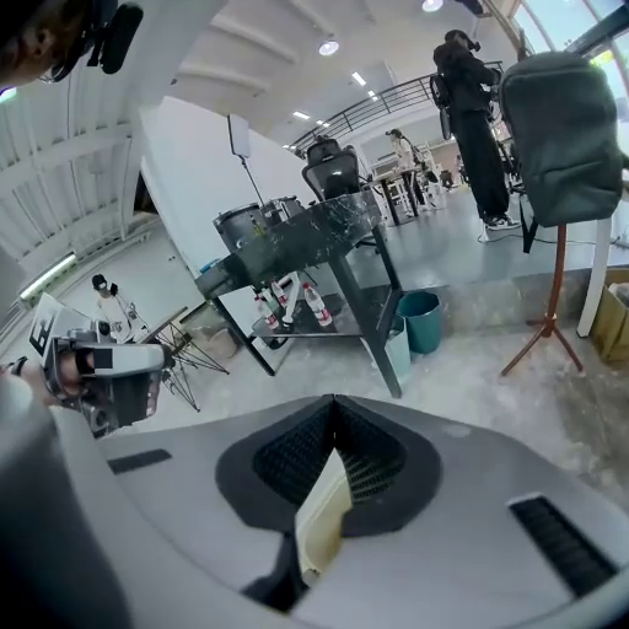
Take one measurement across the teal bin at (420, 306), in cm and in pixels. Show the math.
Real size ≈ 33.5 cm
Edge pixels: (418, 291), (418, 353)
Apparent size = 353 - 291 = 62 px
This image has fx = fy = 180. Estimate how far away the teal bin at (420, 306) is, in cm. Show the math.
Depth = focal length · real size / apparent size = 180 · 33.5 / 62 = 97.3 cm
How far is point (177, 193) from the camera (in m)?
1.196
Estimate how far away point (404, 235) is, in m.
2.068
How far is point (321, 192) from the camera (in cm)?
160.5
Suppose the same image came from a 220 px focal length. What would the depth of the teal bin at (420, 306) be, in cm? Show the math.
Depth = focal length · real size / apparent size = 220 · 33.5 / 62 = 118.9 cm
